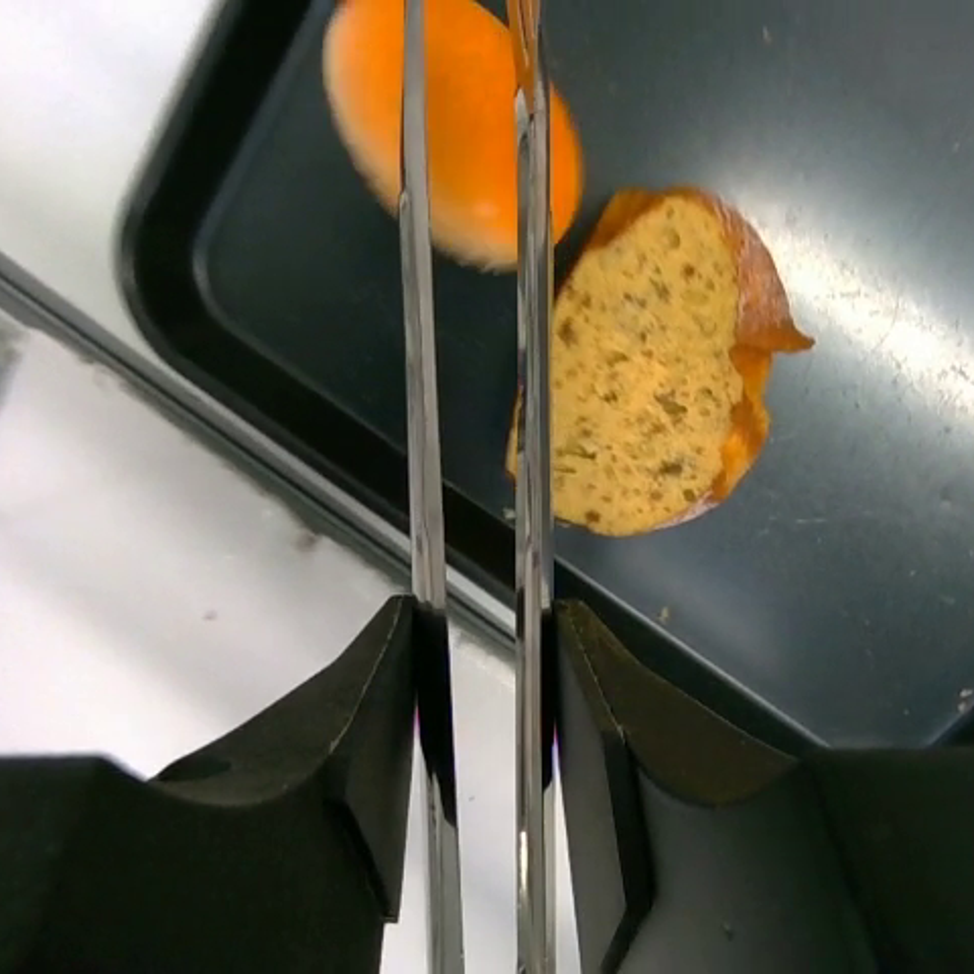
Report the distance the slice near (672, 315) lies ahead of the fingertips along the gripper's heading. 0.108 m
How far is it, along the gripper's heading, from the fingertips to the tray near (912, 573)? 0.070 m
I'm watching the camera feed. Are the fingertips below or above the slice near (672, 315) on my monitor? below
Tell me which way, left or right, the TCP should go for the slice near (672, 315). right
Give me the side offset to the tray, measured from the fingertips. right: 0.140 m
